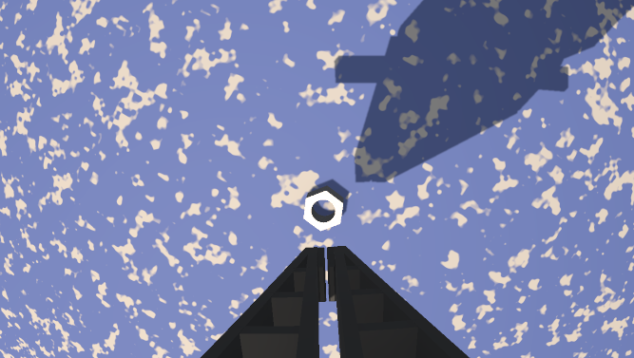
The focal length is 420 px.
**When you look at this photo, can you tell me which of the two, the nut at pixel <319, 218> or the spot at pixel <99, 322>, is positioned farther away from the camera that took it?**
The spot at pixel <99, 322> is more distant.

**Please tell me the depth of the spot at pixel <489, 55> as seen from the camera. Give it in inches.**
Roughly 6.4 inches.

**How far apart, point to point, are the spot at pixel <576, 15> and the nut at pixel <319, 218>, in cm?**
Around 15.1 centimeters, point to point.

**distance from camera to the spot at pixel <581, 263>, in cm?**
Its depth is about 18.2 centimeters.

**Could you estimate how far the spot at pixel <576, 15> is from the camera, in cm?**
It's about 15.4 centimeters away.

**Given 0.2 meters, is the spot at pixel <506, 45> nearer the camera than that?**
yes

